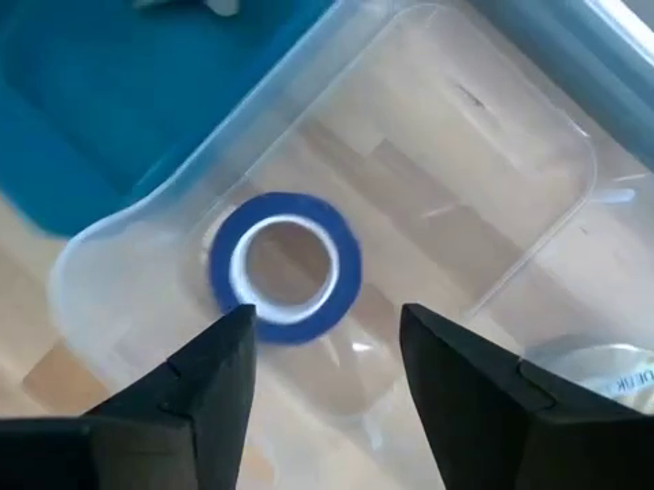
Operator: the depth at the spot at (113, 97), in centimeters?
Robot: 19.6 centimeters
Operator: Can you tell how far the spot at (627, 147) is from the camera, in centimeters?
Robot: 20.8 centimeters
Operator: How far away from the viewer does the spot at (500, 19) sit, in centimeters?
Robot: 20.2 centimeters
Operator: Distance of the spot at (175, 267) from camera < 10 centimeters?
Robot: No
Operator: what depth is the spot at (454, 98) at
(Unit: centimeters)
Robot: 20.4 centimeters
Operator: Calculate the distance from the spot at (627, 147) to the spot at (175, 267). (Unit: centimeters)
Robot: 21.5 centimeters
